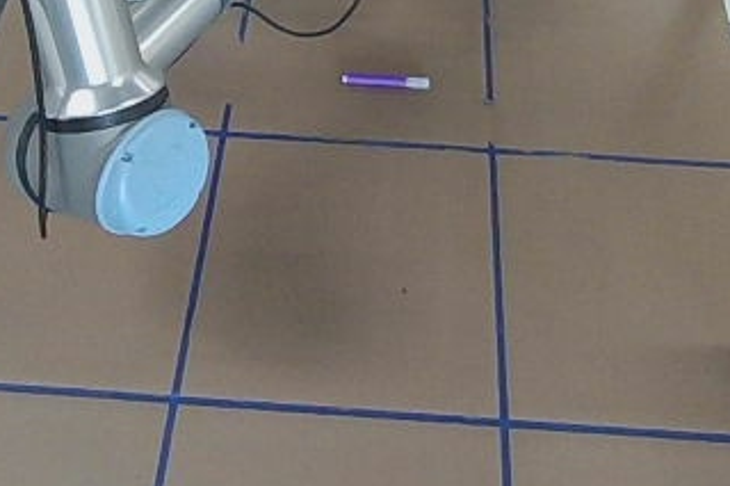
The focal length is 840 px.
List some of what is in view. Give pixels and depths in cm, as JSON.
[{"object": "purple highlighter pen", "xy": [375, 81], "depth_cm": 130.7}]
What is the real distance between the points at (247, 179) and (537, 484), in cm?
55.7
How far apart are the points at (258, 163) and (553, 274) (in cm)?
44.2
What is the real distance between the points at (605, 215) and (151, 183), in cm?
70.6
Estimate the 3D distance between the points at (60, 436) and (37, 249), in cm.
26.6
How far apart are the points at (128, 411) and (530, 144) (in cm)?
67.3
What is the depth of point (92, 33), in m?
0.693
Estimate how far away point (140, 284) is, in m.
1.117
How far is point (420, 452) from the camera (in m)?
0.990
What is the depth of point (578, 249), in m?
1.149
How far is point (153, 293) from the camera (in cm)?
110.9
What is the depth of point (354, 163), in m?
1.229
